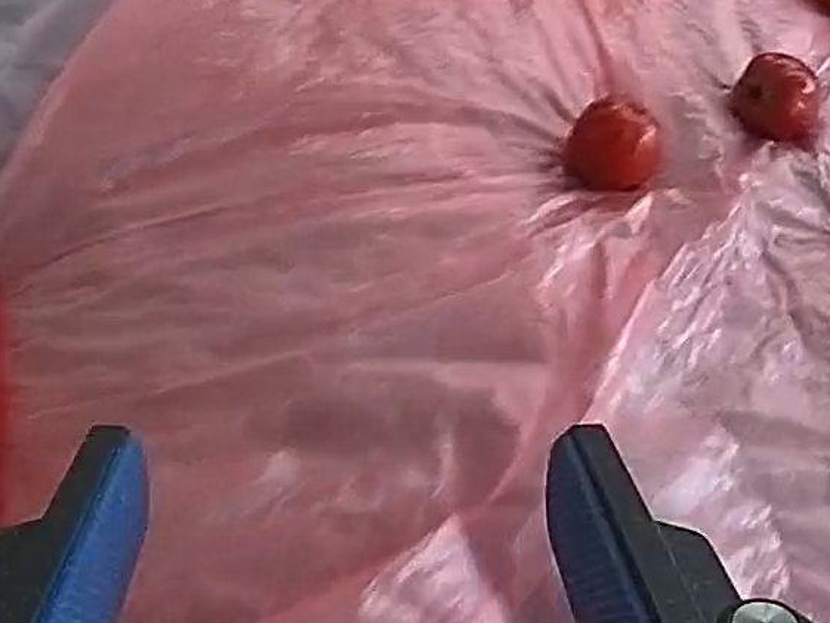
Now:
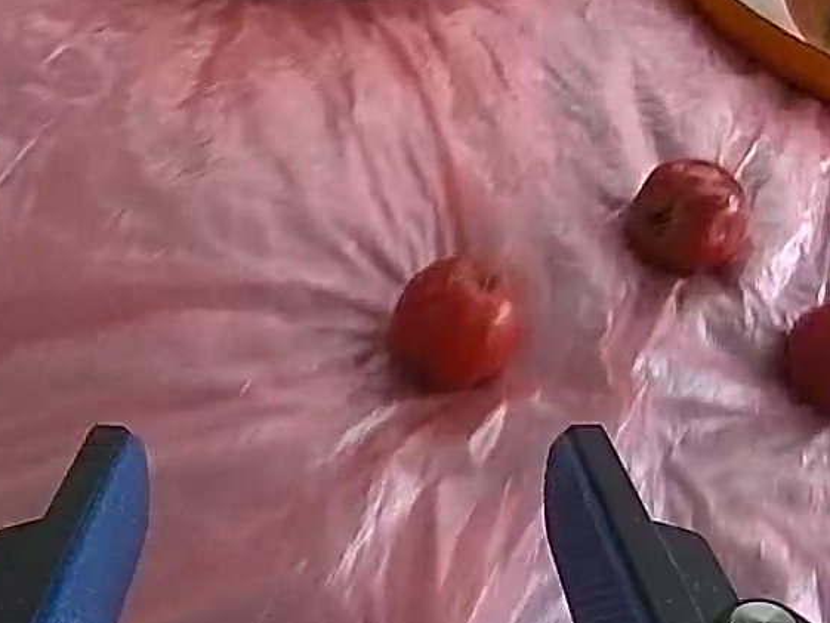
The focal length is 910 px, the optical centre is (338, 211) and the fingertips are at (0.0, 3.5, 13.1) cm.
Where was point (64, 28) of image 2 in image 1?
out of view
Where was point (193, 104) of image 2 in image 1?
out of view
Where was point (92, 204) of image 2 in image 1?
[351, 49]
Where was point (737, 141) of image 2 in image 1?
[815, 55]
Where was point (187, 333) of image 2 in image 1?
[422, 136]
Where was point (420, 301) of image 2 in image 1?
[589, 121]
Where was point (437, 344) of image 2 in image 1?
[601, 153]
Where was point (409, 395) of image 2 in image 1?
[580, 190]
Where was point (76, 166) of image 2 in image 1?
[336, 24]
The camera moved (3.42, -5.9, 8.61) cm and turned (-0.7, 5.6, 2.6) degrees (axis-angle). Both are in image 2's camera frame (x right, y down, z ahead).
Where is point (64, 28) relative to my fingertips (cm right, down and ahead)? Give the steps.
Match in image 1: out of view, so can't triangulate
Estimated depth ≈ 26.5 cm
Right of the camera ≈ -8.4 cm
Down from the camera ≈ -5.6 cm
Offset = (right, down, depth) − fingertips = (-8.4, -5.6, 26.5) − (0.0, 3.5, 13.1) = (-8.4, -9.1, 13.4) cm
Is that point where the fingertips would close? no
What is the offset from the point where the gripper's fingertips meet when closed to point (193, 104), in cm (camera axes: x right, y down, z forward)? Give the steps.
Match in image 1: out of view, so can't triangulate
Estimated depth ≈ 26.1 cm
Right of the camera = (x − centre x) × depth ÷ focal length = (193 − 338) × 26.1 ÷ 910 = -4.2 cm
Down from the camera = (y − centre y) × depth ÷ focal length = (104 − 211) × 26.1 ÷ 910 = -3.1 cm
Offset = (right, down, depth) − fingertips = (-4.2, -3.1, 26.1) − (0.0, 3.5, 13.1) = (-4.2, -6.6, 13.0) cm
Is that point where the fingertips would close? no
